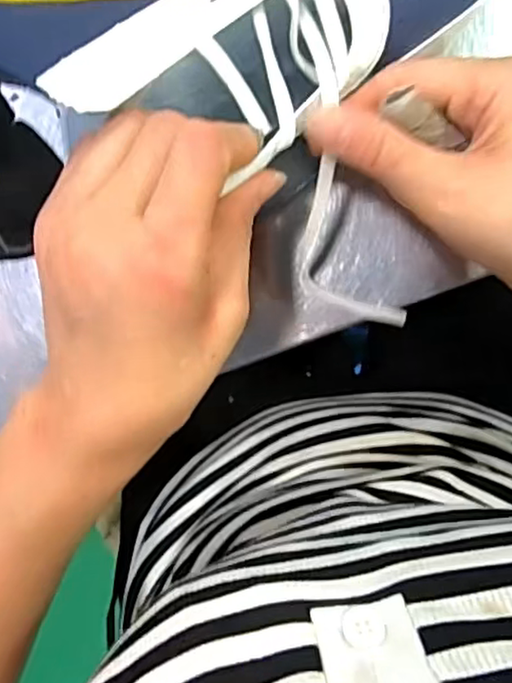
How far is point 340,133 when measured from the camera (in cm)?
23.1

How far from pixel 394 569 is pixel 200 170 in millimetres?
134

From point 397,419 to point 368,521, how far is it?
153 mm

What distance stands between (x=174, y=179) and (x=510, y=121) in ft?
0.38

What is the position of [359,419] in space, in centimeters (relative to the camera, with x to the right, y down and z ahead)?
(6.2, 4.7, 40.1)

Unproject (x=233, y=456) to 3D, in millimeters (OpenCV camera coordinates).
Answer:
(-15, 73, 417)

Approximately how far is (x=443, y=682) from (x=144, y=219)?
0.492ft

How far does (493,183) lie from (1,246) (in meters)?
0.18

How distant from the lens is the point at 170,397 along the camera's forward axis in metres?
0.22

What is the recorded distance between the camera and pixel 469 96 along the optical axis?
0.736ft

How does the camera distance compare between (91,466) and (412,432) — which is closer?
(91,466)

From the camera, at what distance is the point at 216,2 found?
0.21 metres

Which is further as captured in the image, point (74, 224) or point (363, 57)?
point (363, 57)

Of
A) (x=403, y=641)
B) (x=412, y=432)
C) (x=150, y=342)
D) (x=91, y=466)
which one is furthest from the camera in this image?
(x=412, y=432)

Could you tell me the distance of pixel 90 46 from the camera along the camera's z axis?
0.646ft

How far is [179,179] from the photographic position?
0.621ft

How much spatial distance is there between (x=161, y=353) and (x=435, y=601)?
4.29 inches

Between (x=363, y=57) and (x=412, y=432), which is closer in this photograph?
(x=363, y=57)

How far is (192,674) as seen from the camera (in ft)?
0.61

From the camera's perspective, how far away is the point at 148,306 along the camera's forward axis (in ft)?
0.65

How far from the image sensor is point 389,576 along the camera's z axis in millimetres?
202

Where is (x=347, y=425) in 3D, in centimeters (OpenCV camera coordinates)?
(5.4, 5.0, 40.0)

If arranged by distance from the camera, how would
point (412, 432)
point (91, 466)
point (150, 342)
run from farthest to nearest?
point (412, 432) → point (91, 466) → point (150, 342)
